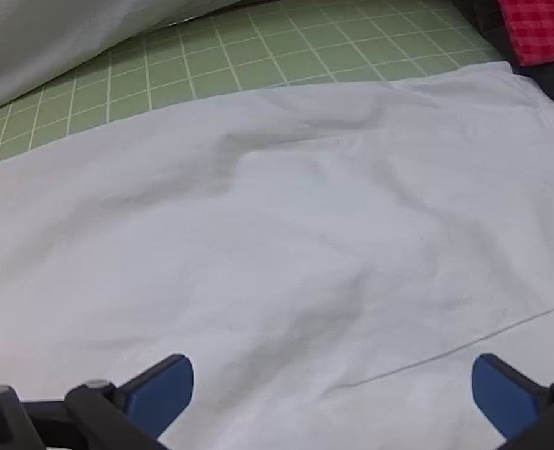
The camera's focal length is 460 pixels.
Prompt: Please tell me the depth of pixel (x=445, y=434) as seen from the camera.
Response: 177 mm

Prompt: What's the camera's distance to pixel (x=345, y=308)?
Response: 215 mm

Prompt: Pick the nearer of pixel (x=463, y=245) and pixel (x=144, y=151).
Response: pixel (x=463, y=245)

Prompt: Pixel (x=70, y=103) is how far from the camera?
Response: 392 mm

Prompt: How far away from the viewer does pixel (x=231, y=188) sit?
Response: 281 mm

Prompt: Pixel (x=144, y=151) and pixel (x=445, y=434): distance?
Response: 248 mm

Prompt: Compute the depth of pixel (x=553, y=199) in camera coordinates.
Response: 257 mm

